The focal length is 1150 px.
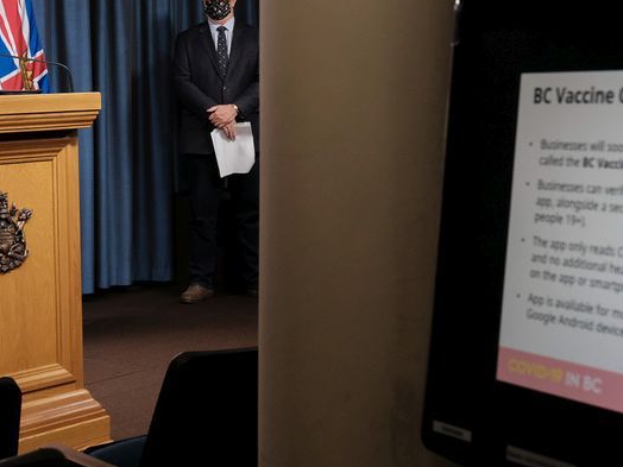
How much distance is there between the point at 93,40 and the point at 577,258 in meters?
6.63

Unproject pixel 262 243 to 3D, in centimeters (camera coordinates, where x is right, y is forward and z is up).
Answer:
(-5, 126, -1)

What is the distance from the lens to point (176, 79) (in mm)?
7153

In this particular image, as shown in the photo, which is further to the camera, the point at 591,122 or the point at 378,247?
the point at 378,247

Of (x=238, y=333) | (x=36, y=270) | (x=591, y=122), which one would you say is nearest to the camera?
(x=591, y=122)

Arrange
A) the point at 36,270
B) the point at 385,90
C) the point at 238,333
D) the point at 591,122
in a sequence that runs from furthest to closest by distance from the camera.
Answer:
1. the point at 238,333
2. the point at 36,270
3. the point at 385,90
4. the point at 591,122

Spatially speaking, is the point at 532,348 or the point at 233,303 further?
the point at 233,303

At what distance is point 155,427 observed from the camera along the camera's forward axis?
2.10 meters

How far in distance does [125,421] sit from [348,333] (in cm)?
368

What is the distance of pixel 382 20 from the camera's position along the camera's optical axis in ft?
3.72

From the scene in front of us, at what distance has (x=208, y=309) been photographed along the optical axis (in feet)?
22.7

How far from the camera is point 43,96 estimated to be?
3988mm

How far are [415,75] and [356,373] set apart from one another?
0.30 metres

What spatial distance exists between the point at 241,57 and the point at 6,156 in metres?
3.32

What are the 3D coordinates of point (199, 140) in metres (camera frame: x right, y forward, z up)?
(-0.68, 7.11, 0.56)

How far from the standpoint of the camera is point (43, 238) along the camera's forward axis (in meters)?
4.10

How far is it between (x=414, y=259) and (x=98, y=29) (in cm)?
630

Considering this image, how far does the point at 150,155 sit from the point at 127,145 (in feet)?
0.74

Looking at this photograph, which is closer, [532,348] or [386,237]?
[532,348]

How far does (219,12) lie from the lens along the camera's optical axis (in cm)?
714

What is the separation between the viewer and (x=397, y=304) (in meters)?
1.14

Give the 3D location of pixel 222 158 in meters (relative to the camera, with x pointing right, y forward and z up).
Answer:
(-0.53, 7.02, 0.45)

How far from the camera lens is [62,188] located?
4162mm
